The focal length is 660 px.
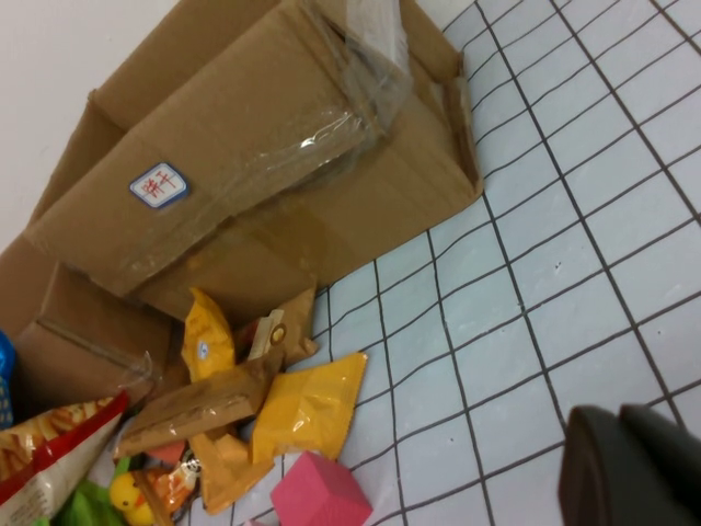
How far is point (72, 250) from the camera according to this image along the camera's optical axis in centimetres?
46.6

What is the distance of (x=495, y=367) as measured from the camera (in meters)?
0.369

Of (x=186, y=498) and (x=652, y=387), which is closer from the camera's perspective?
(x=652, y=387)

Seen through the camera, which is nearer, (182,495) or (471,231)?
(471,231)

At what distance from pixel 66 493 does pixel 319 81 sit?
1.108 ft

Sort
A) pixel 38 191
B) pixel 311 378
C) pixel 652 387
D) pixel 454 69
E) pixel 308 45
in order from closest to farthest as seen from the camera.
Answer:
pixel 652 387 → pixel 308 45 → pixel 311 378 → pixel 454 69 → pixel 38 191

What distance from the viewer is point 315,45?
1.124 feet

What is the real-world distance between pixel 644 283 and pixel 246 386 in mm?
251

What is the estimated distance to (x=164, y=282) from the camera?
502 mm

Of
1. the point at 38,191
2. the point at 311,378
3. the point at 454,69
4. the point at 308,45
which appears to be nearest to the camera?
the point at 308,45

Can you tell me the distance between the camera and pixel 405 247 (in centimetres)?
47.8

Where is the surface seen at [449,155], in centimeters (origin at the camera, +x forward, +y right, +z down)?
(42.2, 6.4, -7.7)

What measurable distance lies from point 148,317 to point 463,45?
0.346 m

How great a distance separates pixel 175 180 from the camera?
416 mm

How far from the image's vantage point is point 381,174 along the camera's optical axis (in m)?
0.421

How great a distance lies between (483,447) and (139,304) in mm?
304

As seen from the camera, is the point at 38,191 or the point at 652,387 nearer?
the point at 652,387

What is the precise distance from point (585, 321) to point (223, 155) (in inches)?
8.89

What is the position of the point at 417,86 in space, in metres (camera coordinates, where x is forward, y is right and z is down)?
(0.456, 0.048, -0.130)

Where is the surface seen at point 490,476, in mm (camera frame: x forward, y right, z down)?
(337, 72, 101)

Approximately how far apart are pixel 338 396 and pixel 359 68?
0.199 m

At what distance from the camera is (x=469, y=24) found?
1.895 ft

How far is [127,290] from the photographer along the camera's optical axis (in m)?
0.504
